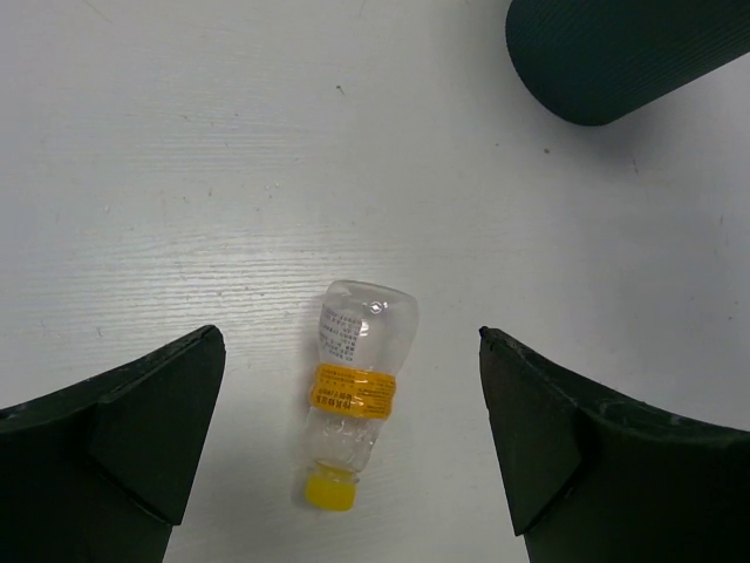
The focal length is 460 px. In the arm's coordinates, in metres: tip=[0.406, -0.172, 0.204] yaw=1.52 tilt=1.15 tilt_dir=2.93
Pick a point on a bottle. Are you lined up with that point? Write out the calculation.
Bottle: at (368, 321)
Going straight down, the gripper lands at: (267, 369)
Offset right in the picture ≈ 0.053 m
Offset up in the picture ≈ 0.028 m
Picture right, in the arm's axes = (cos(yaw), sin(yaw)) = (cos(1.52), sin(1.52)) = (0.051, 0.999)
Picture up, in the arm's axes = (-sin(yaw), cos(yaw)) = (-0.999, 0.051)
Move = offset right * picture right + offset up * picture up = 0.053 * (0.051, 0.999) + 0.028 * (-0.999, 0.051) = (-0.025, 0.054) m
Goal = tip + move = (0.406, -0.172) + (-0.025, 0.054) = (0.381, -0.118) m
Distance to move = sqrt((-0.025)^2 + 0.054^2) = 0.060 m
Lined up (within 0.02 m)? 0.060 >= 0.02, so no
